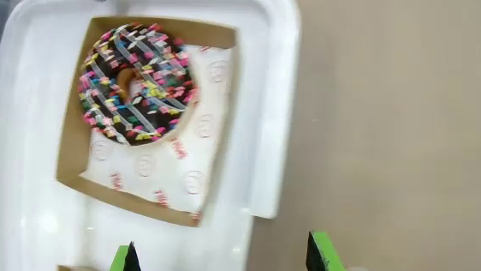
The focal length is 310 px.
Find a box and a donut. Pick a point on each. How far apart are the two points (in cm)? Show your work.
Box: pixel (195, 33), depth ≈ 22.6 cm
Donut: pixel (136, 83), depth ≈ 22.2 cm
Offset in the image plane ≈ 5.9 cm
Depth offset = 22.6 - 22.2 = 0.4 cm
Total distance = √(offset in the image plane² + depth offset²) = √(5.9² + 0.4²) = 5.9 cm
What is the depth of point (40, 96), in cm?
27.7
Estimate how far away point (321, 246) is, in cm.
11.9
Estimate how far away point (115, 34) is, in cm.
21.7
